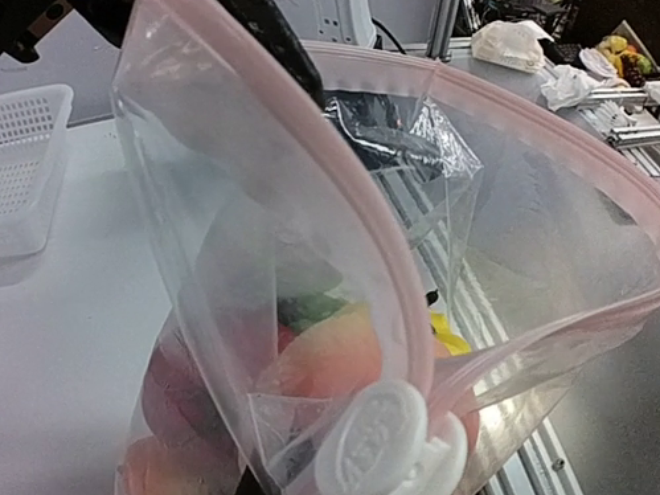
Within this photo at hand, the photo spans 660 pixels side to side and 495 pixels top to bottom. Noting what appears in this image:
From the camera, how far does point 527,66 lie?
792mm

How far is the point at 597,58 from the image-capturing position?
4.777ft

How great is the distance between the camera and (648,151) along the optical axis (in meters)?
0.689

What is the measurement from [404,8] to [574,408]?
0.683 metres

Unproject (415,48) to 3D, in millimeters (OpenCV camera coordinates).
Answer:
(171, -375, 794)

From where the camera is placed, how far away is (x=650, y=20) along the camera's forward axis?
1.398 meters

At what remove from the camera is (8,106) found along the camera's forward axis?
510mm

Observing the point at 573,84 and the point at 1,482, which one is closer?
the point at 1,482

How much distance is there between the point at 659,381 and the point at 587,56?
1.480 metres

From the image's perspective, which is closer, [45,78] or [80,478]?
[80,478]

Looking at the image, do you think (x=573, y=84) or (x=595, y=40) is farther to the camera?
(x=595, y=40)

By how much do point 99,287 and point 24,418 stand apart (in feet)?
0.561

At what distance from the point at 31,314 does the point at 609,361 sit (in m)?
0.657

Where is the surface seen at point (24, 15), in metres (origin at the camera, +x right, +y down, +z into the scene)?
(-0.077, -0.059, 0.085)

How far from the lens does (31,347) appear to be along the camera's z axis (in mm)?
402

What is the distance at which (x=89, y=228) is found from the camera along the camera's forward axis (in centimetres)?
50.6

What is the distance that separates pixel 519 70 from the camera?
0.807 metres

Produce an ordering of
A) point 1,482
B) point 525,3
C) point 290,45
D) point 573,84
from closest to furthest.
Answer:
point 290,45, point 1,482, point 573,84, point 525,3

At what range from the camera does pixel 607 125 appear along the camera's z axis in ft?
2.297

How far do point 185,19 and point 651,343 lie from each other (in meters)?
0.601

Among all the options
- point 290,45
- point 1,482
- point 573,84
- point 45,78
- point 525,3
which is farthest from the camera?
point 525,3

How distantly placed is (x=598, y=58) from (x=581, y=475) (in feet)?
5.459

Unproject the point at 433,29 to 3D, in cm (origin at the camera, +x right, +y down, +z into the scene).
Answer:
(20.2, -40.3, 76.6)
